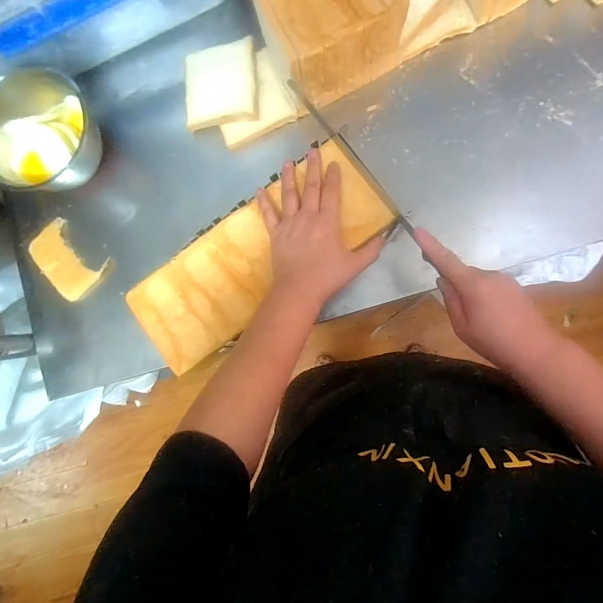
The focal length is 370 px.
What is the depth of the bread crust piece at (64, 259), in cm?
57.6
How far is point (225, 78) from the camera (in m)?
0.537
